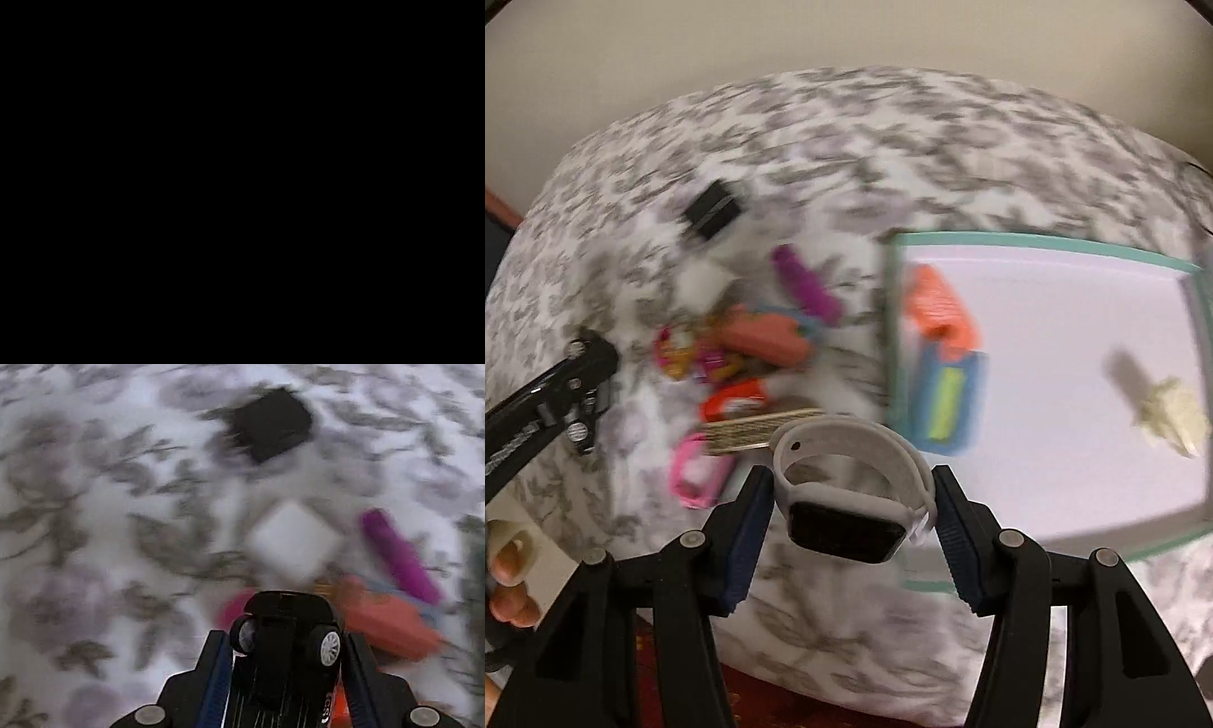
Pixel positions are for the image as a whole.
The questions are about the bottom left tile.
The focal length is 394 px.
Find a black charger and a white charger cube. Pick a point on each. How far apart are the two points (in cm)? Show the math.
Black charger: pixel (272, 424), depth ~ 25.7 cm
White charger cube: pixel (295, 539), depth ~ 22.4 cm
Difference in the image plane ~ 7.8 cm
Depth difference = 25.7 - 22.4 = 3.3 cm
Distance = sqrt(difference in the image plane**2 + depth difference**2) = sqrt(7.8**2 + 3.3**2) = 8.5 cm
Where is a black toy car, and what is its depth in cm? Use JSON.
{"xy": [279, 696], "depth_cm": 10.3}
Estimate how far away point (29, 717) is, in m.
0.170
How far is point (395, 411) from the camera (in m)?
0.322
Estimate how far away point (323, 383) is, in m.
0.318
